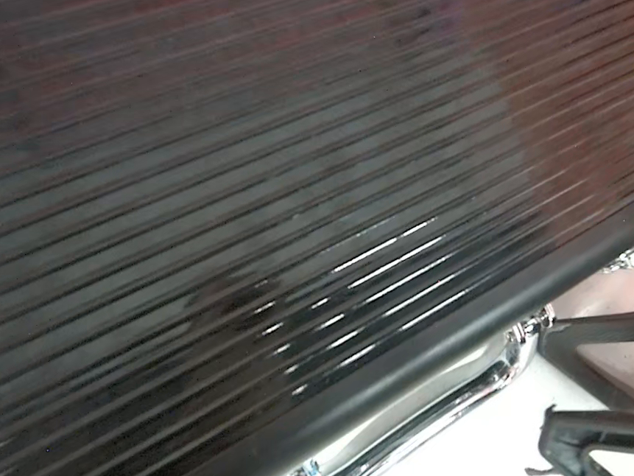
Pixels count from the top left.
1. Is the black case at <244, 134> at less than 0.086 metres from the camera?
No
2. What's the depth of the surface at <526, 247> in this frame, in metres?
0.136 metres
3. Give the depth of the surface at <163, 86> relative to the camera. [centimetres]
12.7 centimetres
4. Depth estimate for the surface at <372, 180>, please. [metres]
0.132 metres
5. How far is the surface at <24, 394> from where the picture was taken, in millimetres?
115 millimetres
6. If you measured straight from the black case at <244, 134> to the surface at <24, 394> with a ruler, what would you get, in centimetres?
7.0 centimetres
